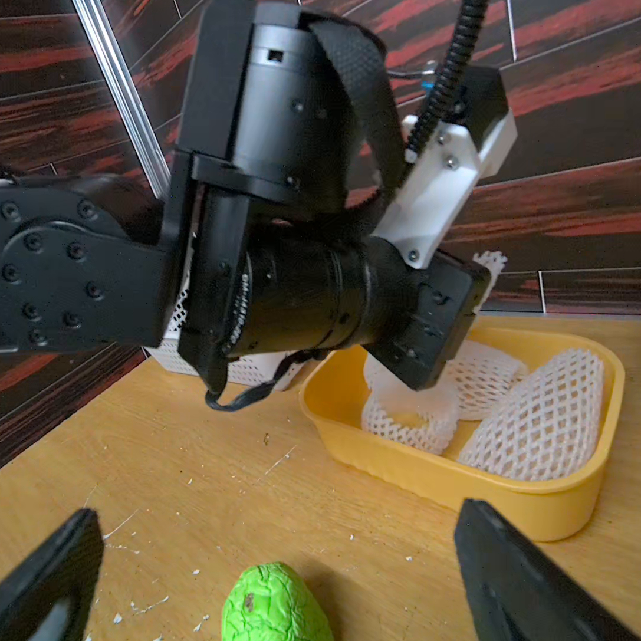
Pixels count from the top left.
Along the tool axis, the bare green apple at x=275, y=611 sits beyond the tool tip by 6.8 cm.
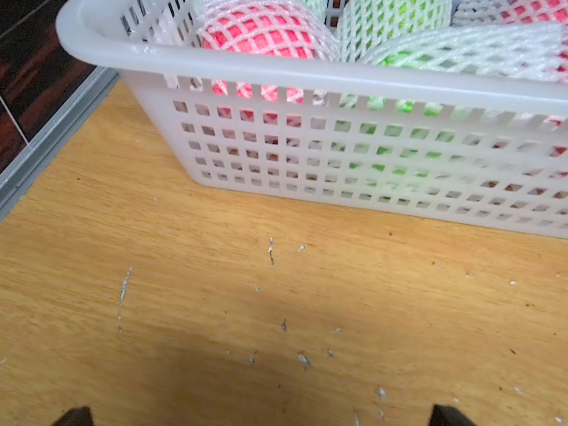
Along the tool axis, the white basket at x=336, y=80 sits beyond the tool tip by 6.8 cm.
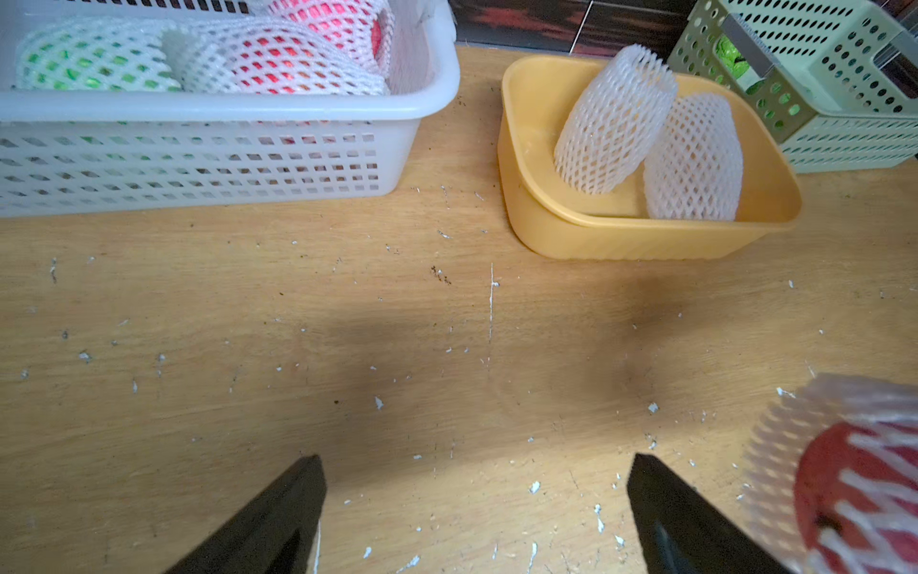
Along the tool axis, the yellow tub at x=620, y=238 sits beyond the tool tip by 15.6 cm.
